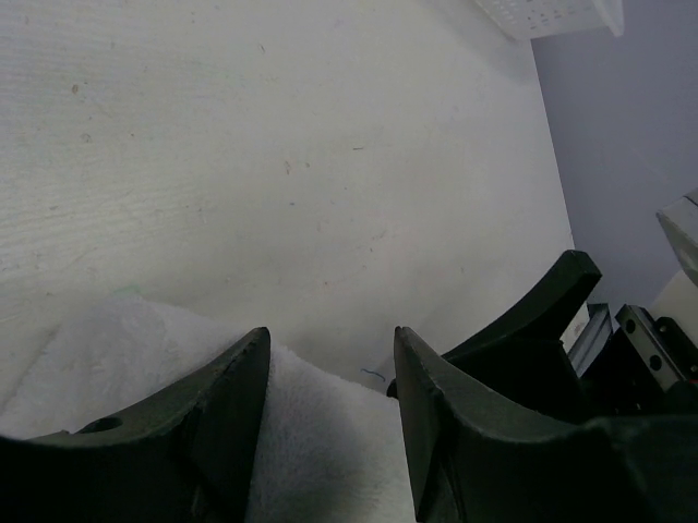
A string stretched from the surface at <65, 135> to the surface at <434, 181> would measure 250 mm.
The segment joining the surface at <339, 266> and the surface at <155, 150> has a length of 115 mm.
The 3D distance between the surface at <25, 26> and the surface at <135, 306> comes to 108 mm.
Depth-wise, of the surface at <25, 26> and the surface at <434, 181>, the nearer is the surface at <25, 26>.
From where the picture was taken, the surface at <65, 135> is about 157 mm away.
